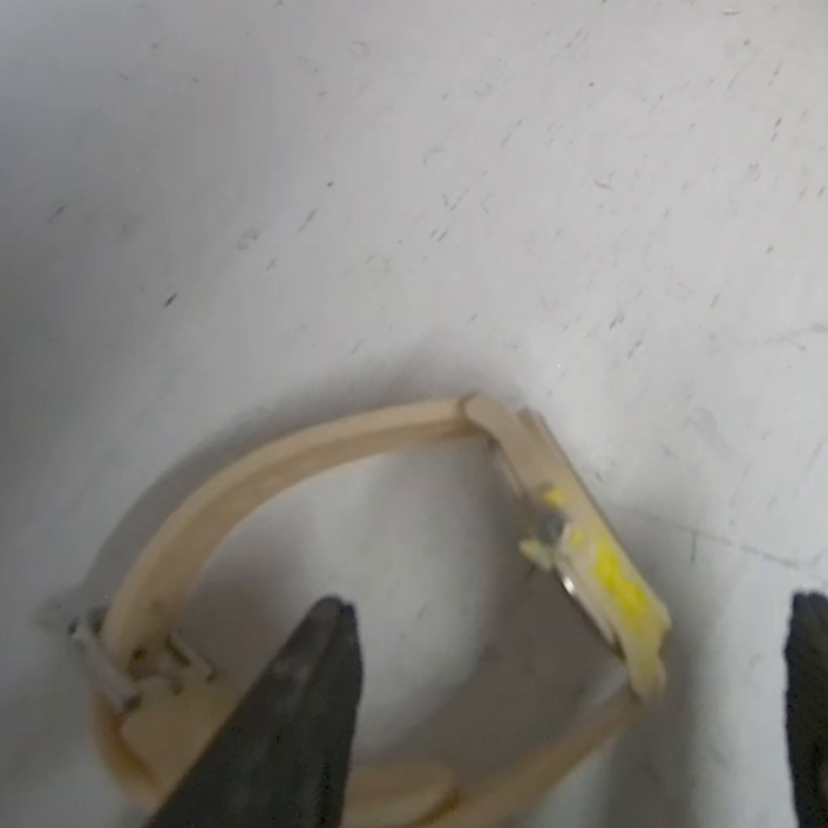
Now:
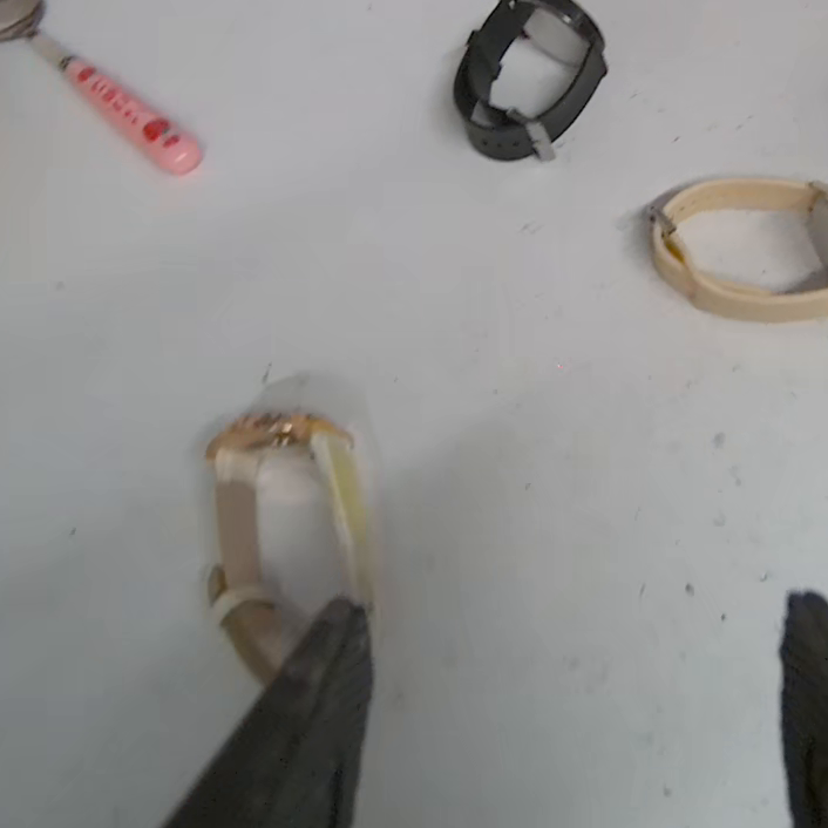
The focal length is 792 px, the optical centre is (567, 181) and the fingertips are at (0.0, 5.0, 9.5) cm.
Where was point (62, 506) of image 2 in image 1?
out of view
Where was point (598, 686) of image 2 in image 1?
out of view
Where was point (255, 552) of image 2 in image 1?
out of view
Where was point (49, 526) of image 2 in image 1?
out of view
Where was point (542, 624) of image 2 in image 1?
out of view
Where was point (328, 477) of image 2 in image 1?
out of view
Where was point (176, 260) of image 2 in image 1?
out of view
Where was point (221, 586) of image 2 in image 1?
out of view
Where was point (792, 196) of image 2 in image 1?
[430, 430]
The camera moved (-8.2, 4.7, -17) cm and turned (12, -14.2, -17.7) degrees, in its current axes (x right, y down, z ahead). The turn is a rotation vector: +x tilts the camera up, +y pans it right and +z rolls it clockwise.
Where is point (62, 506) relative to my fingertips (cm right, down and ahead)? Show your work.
In image 1: out of view, so can't triangulate
Estimated depth ~ 23.8 cm
Right of the camera ~ -15.2 cm
Down from the camera ~ 9.2 cm
Offset = (right, down, depth) - fingertips = (-15.2, 9.2, 23.8) - (0.0, 5.0, 9.5) = (-15.2, 4.2, 14.3) cm
If I closed now, would that point be between the fingertips? no
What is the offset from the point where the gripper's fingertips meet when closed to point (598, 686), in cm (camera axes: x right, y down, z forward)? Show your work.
In image 1: out of view, so can't triangulate
Estimated depth ~ 20.5 cm
Right of the camera ~ 0.8 cm
Down from the camera ~ 12.3 cm
Offset = (right, down, depth) - fingertips = (0.8, 12.3, 20.5) - (0.0, 5.0, 9.5) = (0.8, 7.3, 11.0) cm
If I closed now, would that point be between the fingertips? no
